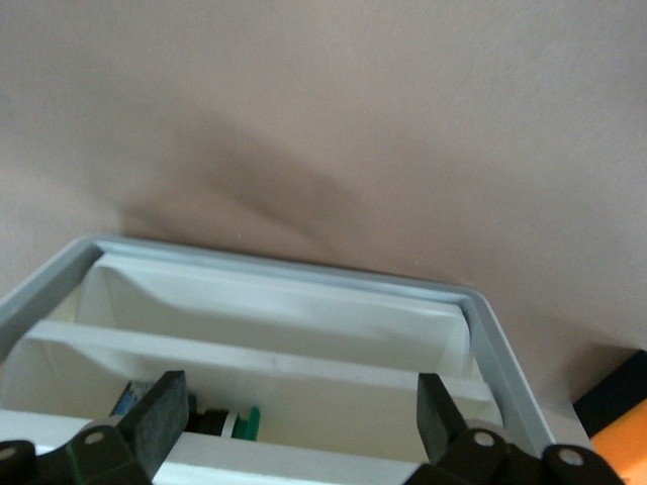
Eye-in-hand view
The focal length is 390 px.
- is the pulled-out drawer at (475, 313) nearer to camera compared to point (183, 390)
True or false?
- false
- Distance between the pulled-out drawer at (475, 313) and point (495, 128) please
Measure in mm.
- 119 millimetres
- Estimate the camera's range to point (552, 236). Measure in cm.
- 25.5 centimetres
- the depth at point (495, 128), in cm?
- 22.3 centimetres
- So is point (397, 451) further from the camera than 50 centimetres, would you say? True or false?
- false
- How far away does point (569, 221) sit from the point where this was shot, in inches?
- 9.8 inches
